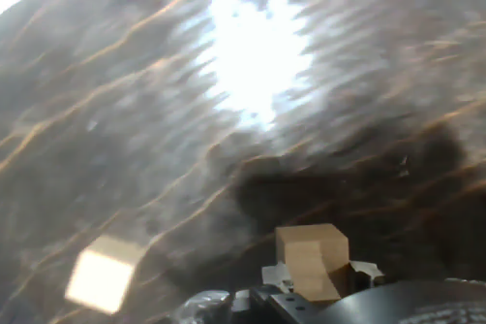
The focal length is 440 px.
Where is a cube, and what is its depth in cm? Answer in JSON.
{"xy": [106, 261], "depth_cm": 24.5}
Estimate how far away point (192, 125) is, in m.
0.263
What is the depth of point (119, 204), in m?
0.270
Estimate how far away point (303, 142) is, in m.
0.264
